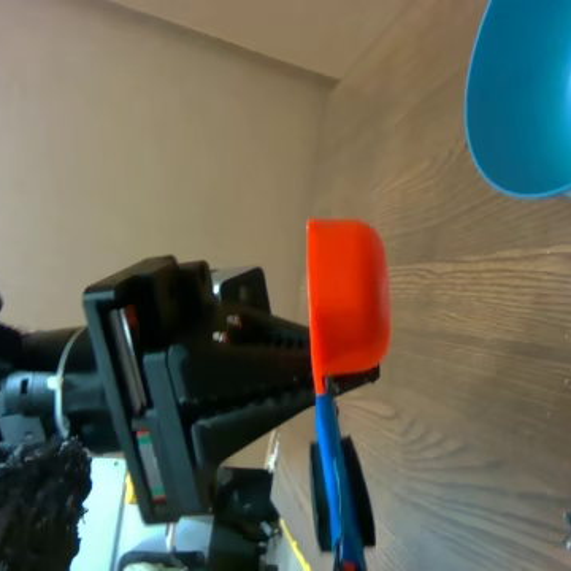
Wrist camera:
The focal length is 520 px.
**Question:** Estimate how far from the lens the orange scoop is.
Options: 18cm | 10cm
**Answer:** 18cm

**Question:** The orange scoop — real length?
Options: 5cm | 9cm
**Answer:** 5cm

